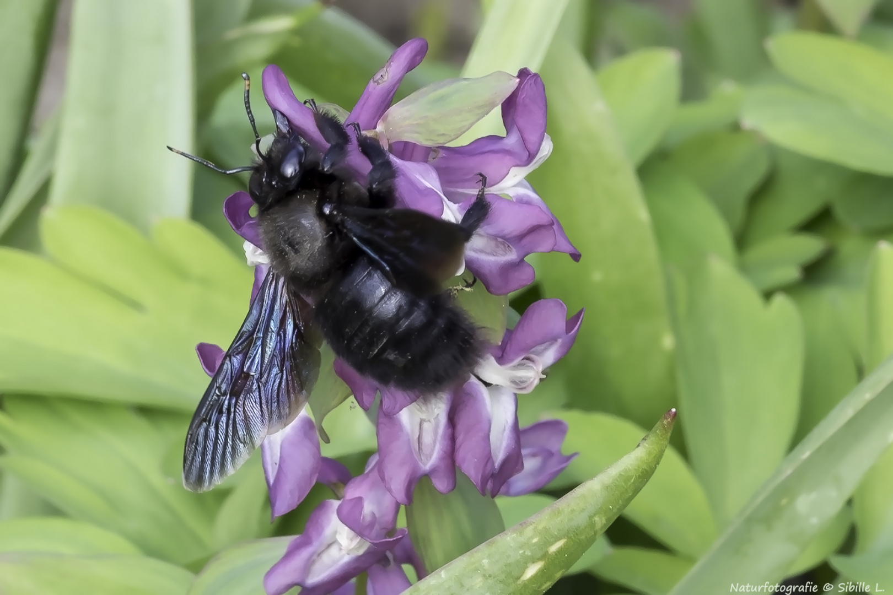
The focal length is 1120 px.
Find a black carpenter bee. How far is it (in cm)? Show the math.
Position in the image: (343, 288)
Endpoints: (207, 488), (393, 167)
Apparent size = sqrt((393 - 207)**2 + (488 - 167)**2) = 371 px
Actual size ~ 2.7 cm
Distance = focal length * actual size / apparent size = 1120 * 2.7 / 371 = 8.2 cm
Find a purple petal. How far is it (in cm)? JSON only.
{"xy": [499, 146], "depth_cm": 8.0}
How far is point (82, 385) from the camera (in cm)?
12.0
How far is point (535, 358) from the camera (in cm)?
8.1
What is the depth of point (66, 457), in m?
0.122
